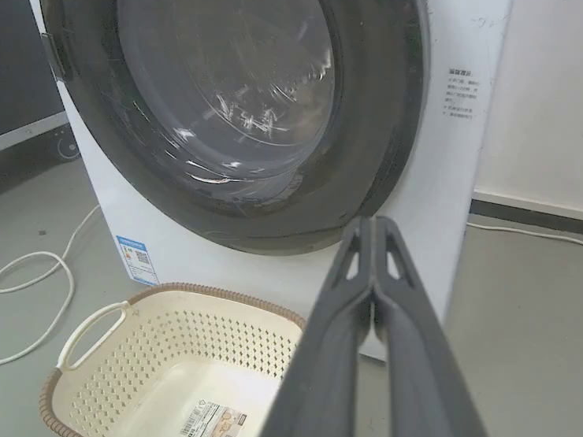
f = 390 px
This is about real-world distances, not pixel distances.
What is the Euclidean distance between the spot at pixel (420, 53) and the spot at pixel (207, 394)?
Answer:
Approximately 578 mm
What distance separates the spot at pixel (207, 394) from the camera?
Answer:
Approximately 635 mm
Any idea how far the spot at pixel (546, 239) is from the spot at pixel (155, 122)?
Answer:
Approximately 885 mm
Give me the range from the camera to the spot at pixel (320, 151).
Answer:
Approximately 411 mm
